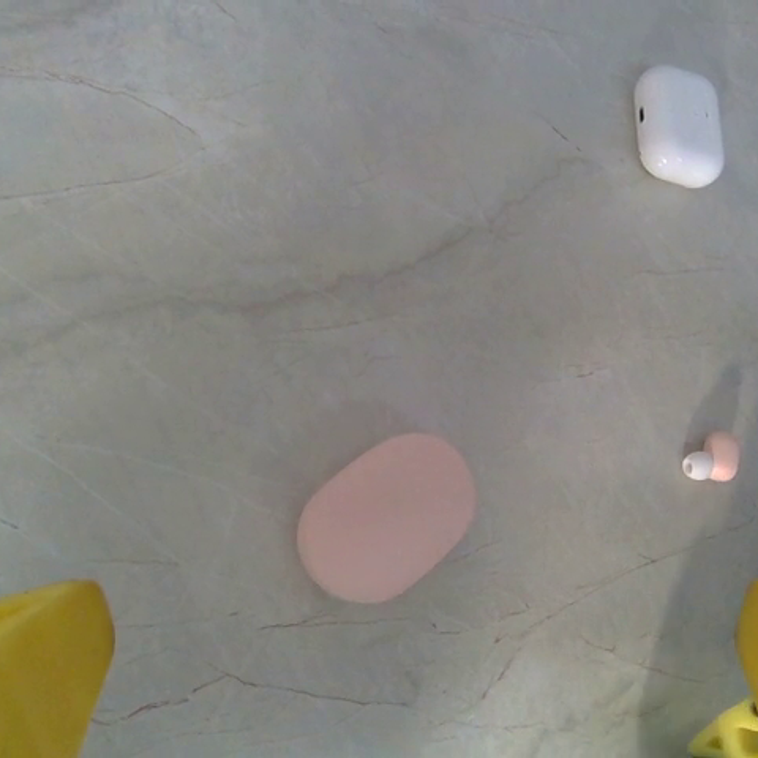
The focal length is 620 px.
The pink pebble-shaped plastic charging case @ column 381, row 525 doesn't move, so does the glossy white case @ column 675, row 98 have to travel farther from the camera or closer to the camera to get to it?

closer

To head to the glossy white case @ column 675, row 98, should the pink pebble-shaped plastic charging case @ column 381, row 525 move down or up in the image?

up

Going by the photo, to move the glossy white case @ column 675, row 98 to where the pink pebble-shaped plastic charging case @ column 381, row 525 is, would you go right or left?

left

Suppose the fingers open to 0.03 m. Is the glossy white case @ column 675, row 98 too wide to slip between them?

yes

